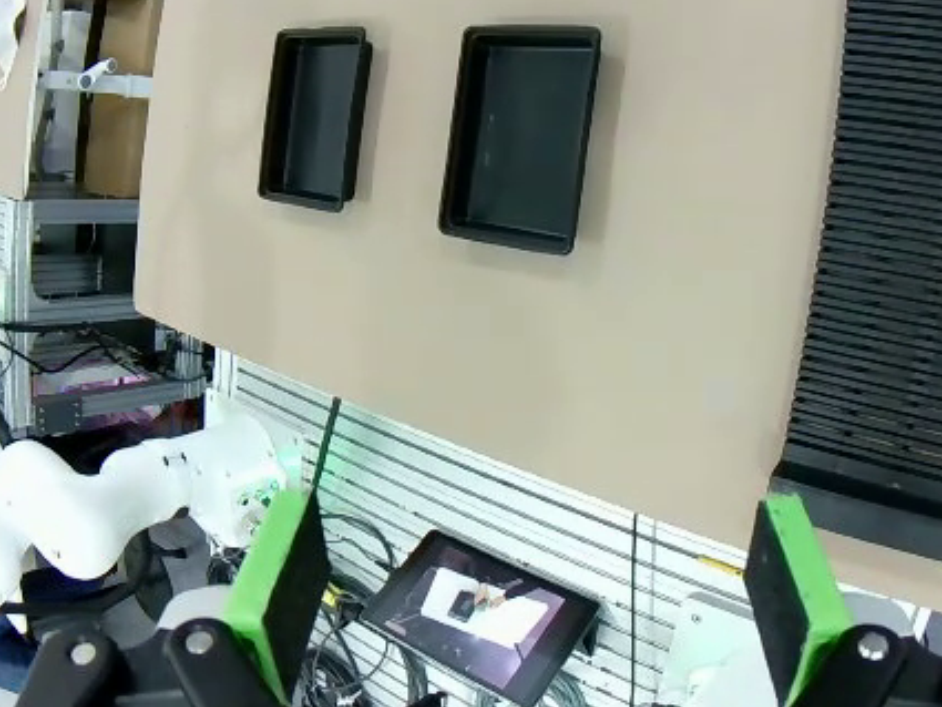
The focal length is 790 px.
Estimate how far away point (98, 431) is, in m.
2.29
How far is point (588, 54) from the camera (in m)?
0.65
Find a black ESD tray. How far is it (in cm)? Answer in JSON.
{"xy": [517, 149], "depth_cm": 69.9}
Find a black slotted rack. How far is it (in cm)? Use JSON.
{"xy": [940, 264], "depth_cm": 49.1}
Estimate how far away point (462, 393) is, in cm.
75.0
